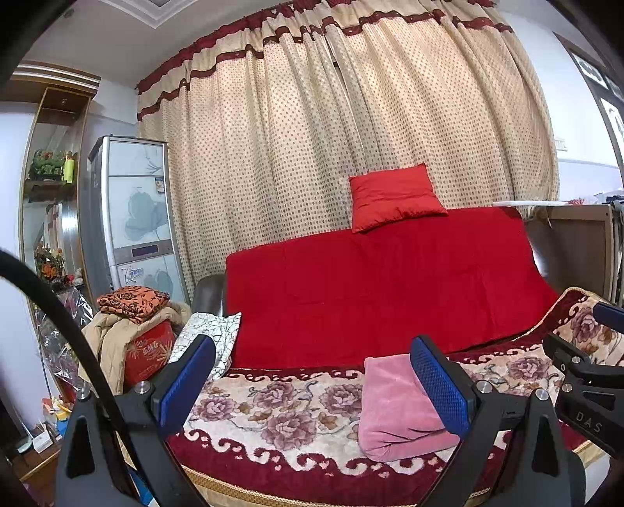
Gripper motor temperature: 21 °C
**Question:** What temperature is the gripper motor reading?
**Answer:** The gripper motor is reading 21 °C.

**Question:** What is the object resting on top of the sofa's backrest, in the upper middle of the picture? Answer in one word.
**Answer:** Pillow

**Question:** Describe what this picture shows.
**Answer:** A robot's grippers are seen in front of a sofa draped in red and floral covers, with long patterned curtains behind it and a tall refrigerator to the left.

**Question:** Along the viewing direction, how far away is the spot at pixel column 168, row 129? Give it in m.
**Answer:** 1.248 m.

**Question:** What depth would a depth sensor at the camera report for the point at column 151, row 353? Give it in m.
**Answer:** It's 0.714 m away.

